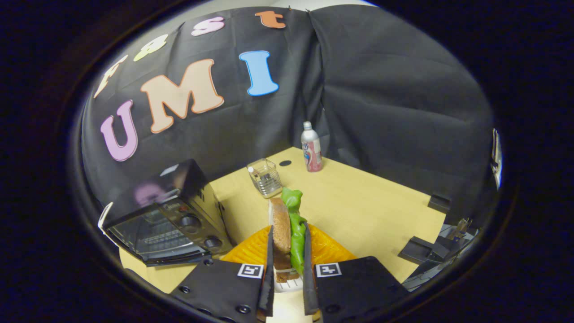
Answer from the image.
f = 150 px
Query: Distance from camera to the spot at pixel (397, 106): does it exceed 100 centimetres?
Result: No.
Query: the depth at the light wooden table at (372, 211)? Use centimeters. Answer in a sentence.
Result: It's about 30.0 centimetres away.
Query: What is the depth value of the bottle at (311, 150)? Use centimeters. Answer in a sentence.
Result: The camera is 47.9 centimetres from the bottle at (311, 150).
Query: Let me know the depth of the spot at pixel (313, 106). Use centimeters. Tell me briefly.
Result: 83.8 centimetres from the camera.
Query: How far is the spot at pixel (212, 124) from the bottle at (311, 150)? Use centimeters. Tell me briefly.
Result: About 47.6 centimetres, straight-line.
